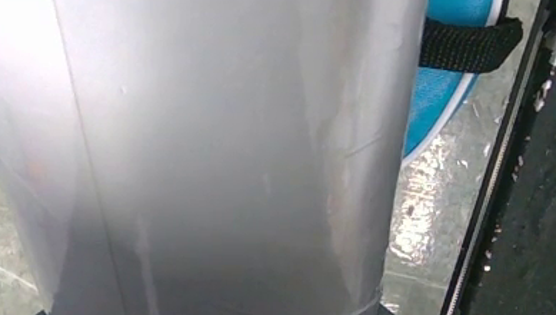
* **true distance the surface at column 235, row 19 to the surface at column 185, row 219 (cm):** 2.5
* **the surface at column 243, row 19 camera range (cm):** 6.4
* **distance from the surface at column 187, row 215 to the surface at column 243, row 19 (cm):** 2.4
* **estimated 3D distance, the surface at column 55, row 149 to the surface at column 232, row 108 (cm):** 2.3
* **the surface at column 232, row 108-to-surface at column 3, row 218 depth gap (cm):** 17.1
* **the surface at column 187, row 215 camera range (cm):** 7.5
